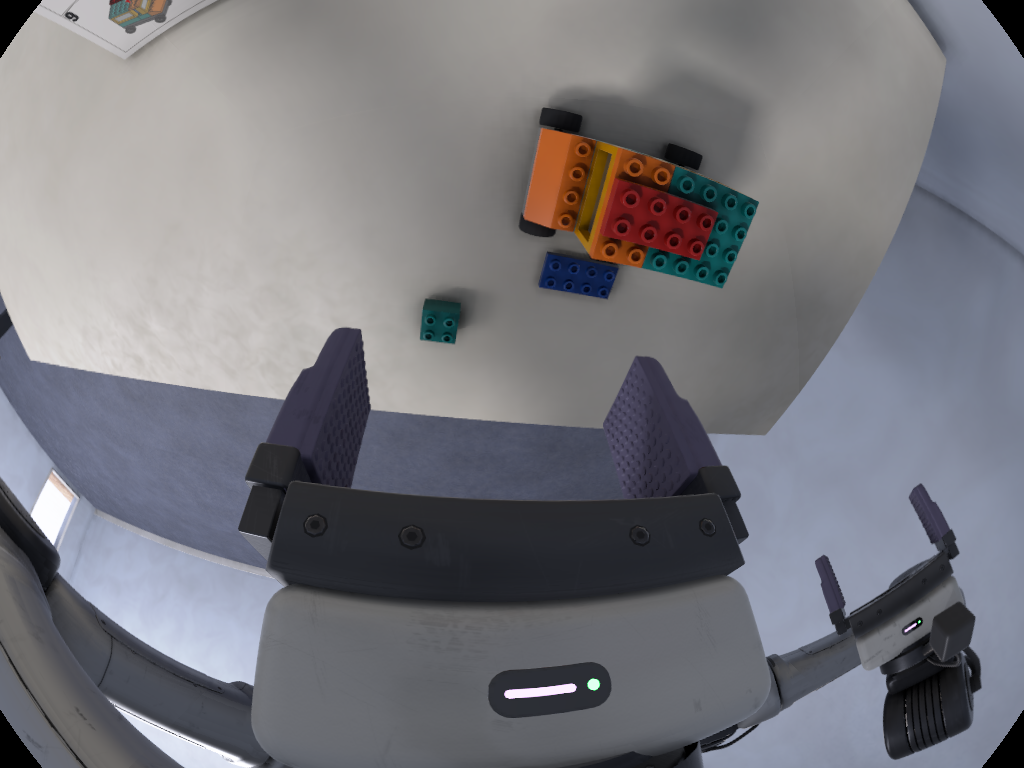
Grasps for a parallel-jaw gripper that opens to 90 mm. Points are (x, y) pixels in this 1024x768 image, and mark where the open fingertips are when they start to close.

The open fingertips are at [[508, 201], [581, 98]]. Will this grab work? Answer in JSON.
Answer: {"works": false, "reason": "slips"}

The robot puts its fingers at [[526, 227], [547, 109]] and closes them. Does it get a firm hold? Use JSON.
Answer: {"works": false, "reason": "off_balance"}

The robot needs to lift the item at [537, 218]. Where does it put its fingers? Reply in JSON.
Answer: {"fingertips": [[624, 270], [664, 142]]}

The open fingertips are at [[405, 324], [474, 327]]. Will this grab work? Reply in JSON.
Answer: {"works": true}

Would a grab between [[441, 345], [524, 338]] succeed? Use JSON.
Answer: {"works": false, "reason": "misses"}

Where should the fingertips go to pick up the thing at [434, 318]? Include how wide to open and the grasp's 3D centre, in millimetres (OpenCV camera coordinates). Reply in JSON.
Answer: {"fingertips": [[410, 314], [470, 322]], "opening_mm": 54, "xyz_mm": [-63, -58, 314]}

